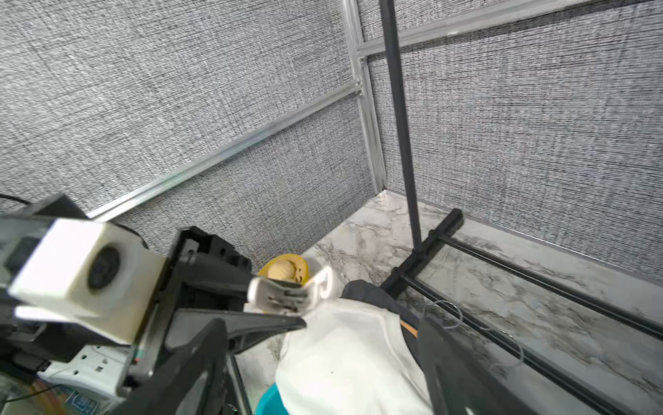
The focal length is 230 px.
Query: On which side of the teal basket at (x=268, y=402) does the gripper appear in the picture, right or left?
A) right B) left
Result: A) right
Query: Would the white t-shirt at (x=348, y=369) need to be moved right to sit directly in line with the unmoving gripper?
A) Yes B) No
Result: B) No
